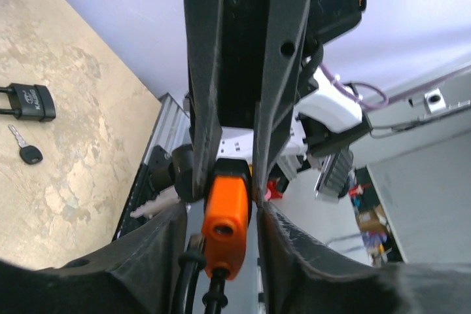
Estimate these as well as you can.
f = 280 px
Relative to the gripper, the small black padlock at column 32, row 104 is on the left.
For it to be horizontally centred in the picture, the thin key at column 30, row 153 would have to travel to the right.
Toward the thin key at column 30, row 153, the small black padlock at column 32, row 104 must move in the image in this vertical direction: down.
